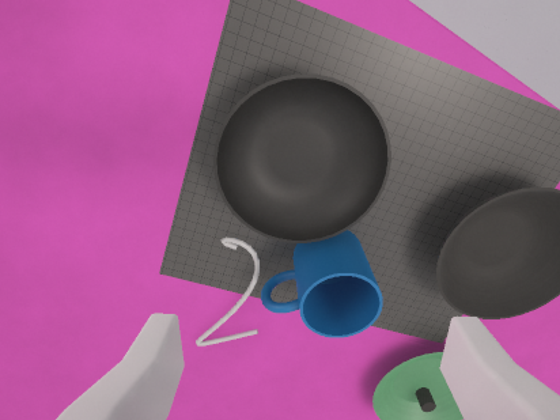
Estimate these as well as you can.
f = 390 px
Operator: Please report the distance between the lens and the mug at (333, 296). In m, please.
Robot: 0.409 m.
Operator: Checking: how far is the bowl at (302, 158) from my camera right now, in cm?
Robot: 36.2 cm.
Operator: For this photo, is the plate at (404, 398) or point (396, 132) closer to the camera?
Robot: Point (396, 132).
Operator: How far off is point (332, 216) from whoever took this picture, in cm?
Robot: 37.0 cm.
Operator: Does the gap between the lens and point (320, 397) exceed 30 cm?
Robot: Yep.
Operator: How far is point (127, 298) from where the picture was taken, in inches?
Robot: 17.1 in.
